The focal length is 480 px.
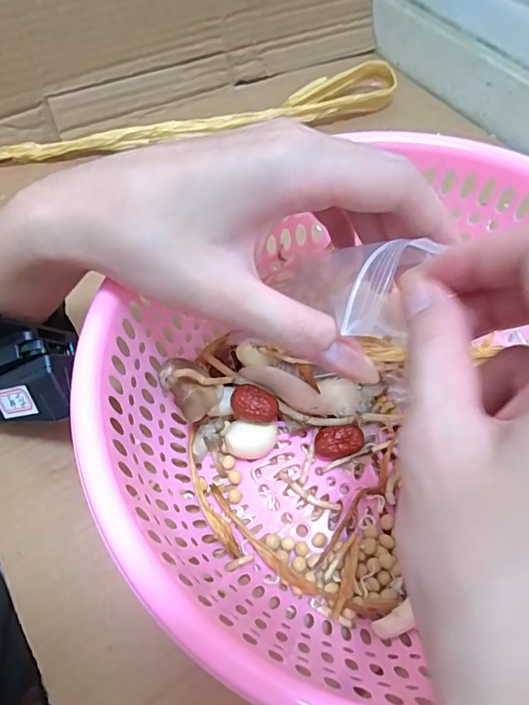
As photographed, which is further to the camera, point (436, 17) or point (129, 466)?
point (436, 17)

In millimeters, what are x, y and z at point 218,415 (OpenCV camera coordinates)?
(-25, 36, 254)

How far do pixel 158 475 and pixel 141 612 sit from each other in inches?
2.57

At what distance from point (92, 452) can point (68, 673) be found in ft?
0.358

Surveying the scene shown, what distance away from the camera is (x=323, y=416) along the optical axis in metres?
0.252

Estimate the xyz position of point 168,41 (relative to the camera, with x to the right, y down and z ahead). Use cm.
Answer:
(-8.0, -25.3, 42.4)

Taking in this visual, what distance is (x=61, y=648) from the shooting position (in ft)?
0.654

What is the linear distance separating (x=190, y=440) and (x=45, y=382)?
76 millimetres

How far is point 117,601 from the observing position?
212 millimetres

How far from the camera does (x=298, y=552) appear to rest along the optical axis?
0.738 ft

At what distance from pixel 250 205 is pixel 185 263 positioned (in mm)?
31

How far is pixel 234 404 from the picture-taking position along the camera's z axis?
0.241 meters

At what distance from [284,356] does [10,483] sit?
161 mm

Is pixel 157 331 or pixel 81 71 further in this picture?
pixel 81 71

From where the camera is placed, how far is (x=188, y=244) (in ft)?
0.583

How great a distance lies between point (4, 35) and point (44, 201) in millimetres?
262

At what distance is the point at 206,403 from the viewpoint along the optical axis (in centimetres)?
23.6

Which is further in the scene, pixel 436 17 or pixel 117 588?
pixel 436 17

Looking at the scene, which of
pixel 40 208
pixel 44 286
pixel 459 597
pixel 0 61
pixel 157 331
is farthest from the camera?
pixel 0 61

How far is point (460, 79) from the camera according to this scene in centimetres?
44.4

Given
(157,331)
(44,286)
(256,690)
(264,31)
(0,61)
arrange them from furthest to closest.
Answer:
(264,31) > (0,61) > (157,331) > (44,286) > (256,690)

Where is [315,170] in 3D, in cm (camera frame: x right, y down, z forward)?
(1.7, -6.1, 17.2)

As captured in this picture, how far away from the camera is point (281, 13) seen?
0.454 meters
